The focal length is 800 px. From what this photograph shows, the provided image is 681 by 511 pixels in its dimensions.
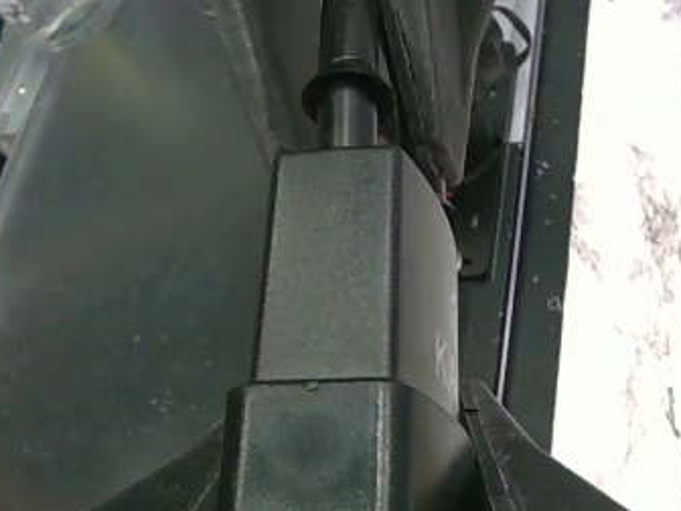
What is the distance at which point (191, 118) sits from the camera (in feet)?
2.373

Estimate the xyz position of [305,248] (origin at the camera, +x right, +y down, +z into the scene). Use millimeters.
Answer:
(-4, -1, 103)

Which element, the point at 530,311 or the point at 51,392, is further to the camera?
the point at 51,392

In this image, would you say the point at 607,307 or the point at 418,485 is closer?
the point at 418,485

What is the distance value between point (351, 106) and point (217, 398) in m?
0.474

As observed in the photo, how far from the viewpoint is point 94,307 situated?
0.662 metres

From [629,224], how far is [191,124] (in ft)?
1.292

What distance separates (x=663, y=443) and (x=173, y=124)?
49.6 cm

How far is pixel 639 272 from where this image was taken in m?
0.488

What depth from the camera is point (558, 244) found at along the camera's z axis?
1.722ft

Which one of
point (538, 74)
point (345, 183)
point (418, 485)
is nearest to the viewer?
point (418, 485)

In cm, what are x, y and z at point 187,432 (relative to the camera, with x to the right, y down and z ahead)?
(-10.8, 12.6, 56.9)

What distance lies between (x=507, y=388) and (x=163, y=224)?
0.329 metres

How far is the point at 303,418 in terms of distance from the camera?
0.291 ft

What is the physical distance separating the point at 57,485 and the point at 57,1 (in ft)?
1.524

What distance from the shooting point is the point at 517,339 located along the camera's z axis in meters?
0.504

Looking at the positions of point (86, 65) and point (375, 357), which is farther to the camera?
point (86, 65)

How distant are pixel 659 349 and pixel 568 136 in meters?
0.174

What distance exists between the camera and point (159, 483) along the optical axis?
0.097m

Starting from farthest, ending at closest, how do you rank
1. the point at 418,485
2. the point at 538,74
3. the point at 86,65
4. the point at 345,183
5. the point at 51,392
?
the point at 86,65 → the point at 51,392 → the point at 538,74 → the point at 345,183 → the point at 418,485

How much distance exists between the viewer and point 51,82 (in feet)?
2.737

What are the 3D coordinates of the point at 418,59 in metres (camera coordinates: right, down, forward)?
(0.012, -0.030, 0.124)

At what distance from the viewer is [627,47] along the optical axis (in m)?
0.571
